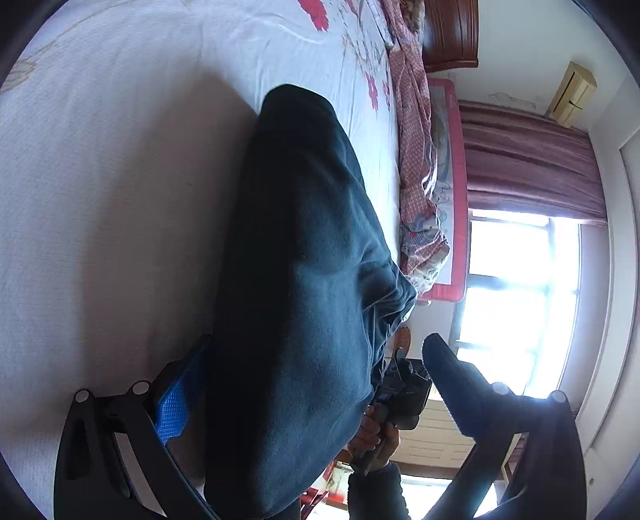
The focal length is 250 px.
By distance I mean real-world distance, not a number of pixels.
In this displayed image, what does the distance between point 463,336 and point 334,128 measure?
8.002ft

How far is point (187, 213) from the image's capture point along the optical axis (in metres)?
0.10

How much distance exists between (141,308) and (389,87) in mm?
840

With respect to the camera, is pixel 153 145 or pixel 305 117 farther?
pixel 305 117

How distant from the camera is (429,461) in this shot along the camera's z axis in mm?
1946

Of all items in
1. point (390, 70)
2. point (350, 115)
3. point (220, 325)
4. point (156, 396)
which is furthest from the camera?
point (390, 70)

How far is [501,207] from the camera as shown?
1.70m

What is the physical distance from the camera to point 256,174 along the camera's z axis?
102 mm

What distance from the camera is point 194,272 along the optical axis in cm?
10.3

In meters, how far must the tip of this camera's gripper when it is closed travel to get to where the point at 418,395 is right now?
0.26

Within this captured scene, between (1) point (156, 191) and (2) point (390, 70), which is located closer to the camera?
(1) point (156, 191)

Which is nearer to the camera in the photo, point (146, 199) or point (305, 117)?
point (146, 199)

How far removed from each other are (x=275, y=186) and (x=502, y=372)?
2.71m

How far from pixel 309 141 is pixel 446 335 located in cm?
238.3

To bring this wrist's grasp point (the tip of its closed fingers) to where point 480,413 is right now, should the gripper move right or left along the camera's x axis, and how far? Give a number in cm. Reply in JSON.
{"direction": "right", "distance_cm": 5.6}

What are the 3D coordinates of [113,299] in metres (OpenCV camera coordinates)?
(-0.076, 0.011, 0.067)

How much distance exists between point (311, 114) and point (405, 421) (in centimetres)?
39.1

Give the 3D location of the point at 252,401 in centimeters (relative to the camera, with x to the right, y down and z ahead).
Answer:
(-2.8, 5.5, 8.9)

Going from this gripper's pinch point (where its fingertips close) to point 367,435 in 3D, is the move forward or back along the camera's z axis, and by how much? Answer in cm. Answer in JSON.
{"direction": "forward", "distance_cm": 16.9}

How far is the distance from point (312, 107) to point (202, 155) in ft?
0.19

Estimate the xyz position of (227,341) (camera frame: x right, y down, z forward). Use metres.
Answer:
(-0.038, 0.030, 0.094)

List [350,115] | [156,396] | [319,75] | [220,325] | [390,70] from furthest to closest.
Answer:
1. [390,70]
2. [350,115]
3. [319,75]
4. [220,325]
5. [156,396]

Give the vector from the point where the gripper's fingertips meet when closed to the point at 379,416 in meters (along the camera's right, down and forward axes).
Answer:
(0.090, 0.185, 0.183)

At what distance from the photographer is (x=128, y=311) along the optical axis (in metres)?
0.07

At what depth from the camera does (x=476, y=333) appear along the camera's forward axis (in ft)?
6.37

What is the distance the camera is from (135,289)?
76 millimetres

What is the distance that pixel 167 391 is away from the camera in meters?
0.06
